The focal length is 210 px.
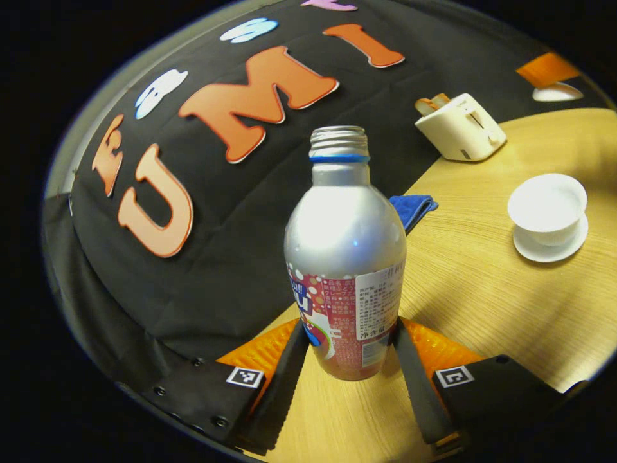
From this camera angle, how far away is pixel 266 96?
0.300m

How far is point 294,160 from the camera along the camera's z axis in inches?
13.73

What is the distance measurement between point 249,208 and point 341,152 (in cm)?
31.4

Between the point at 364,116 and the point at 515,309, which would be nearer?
the point at 515,309

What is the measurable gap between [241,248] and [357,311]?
1.138ft

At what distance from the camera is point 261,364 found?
3.12 inches

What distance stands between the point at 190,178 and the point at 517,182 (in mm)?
521

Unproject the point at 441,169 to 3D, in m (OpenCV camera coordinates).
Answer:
(0.273, -0.154, 0.347)

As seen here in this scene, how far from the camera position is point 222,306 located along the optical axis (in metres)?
0.436

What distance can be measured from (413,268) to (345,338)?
0.547 feet

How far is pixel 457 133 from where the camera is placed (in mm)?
225

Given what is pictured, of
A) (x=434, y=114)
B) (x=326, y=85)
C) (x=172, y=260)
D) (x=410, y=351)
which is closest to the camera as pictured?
(x=410, y=351)

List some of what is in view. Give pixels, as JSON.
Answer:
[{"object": "water bottle", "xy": [345, 257]}, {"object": "open teacup", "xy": [548, 209]}]

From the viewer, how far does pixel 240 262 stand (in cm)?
40.5

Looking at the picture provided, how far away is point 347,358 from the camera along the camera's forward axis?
0.100 m

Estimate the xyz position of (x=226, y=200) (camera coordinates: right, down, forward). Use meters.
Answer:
(-0.155, -0.065, 0.358)

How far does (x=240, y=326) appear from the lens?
1.511 ft

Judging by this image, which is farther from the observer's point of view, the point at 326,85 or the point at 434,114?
the point at 326,85
